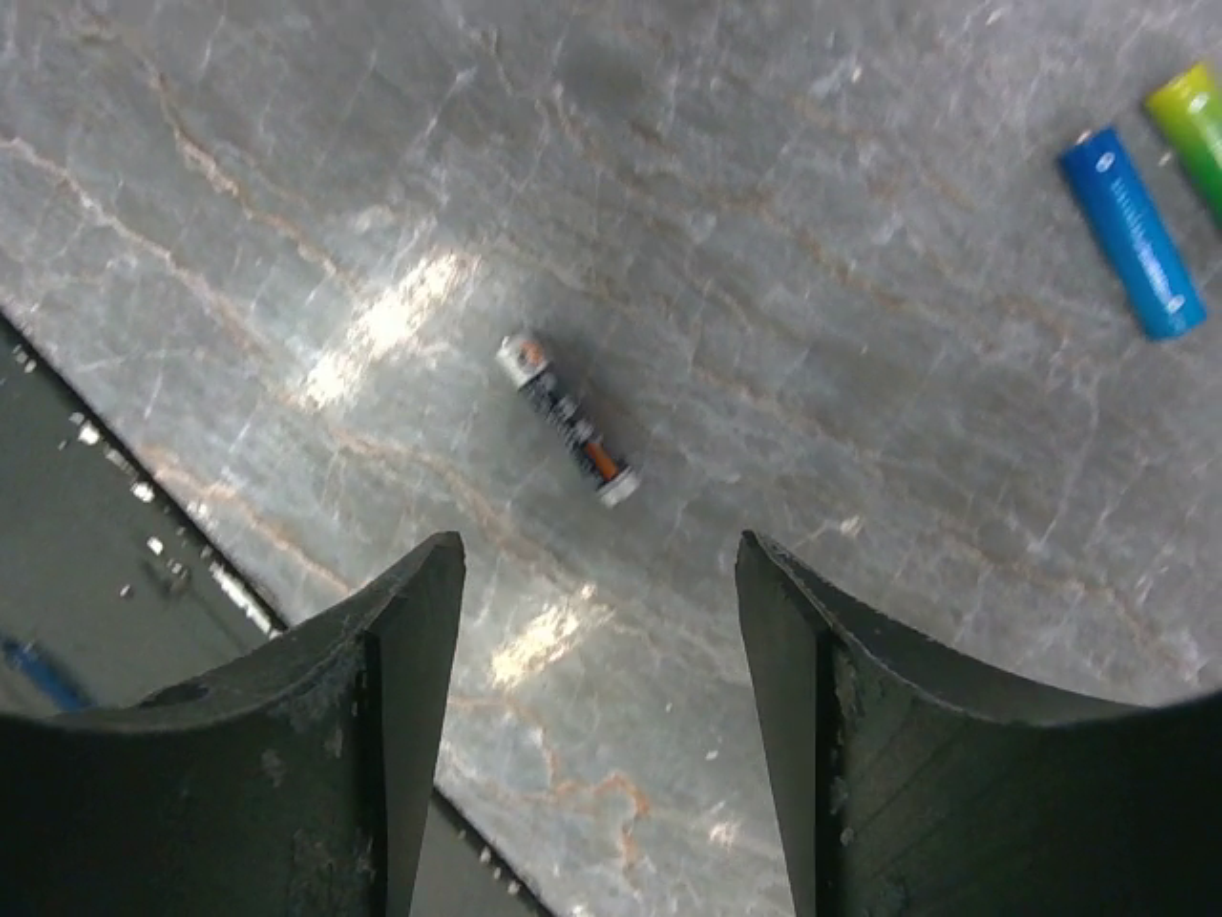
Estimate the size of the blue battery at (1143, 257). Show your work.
Actual size ≈ 4.2 cm
Edges: (1083, 140), (1183, 332)
Size in the image = √((1183 − 1083)² + (332 − 140)²) = 216 px
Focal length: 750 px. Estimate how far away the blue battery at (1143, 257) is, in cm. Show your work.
Distance = focal length × actual size ÷ size in the image = 750 × 4.2 ÷ 216 = 14.6 cm
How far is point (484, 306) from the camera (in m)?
0.17
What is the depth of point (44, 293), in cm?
17.7
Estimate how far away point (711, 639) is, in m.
0.18
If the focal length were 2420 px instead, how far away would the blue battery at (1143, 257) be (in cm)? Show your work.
Distance = focal length × actual size ÷ size in the image = 2420 × 4.2 ÷ 216 = 47.1 cm
